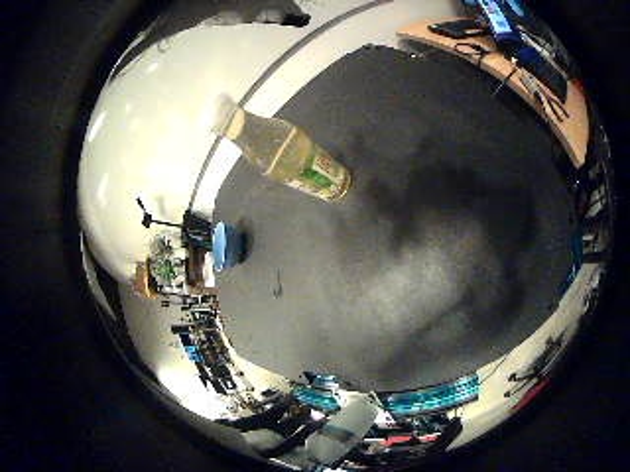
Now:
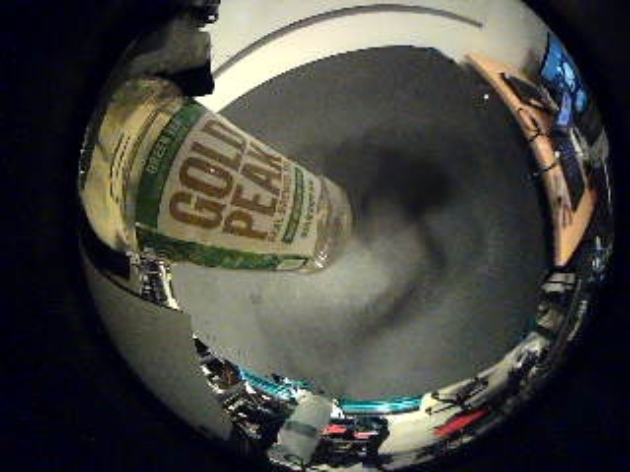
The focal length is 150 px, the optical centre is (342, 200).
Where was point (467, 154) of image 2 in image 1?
[401, 106]
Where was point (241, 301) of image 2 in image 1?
[266, 294]
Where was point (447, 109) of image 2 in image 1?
[379, 84]
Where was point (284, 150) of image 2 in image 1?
hidden
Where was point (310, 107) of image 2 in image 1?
hidden
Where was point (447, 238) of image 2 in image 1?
[401, 176]
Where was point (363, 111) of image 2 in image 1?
[319, 120]
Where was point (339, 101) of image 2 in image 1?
[304, 122]
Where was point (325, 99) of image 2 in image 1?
[296, 125]
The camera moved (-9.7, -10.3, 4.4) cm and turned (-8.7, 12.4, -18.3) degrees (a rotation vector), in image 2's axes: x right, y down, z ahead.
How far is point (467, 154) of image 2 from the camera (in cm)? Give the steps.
Match in image 1: (401, 106)
Lens distortion: too large to triangulate
Depth ≈ 20.5 cm
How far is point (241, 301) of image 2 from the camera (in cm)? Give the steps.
Match in image 1: (266, 294)
Lens distortion: too large to triangulate
Depth ≈ 23.2 cm
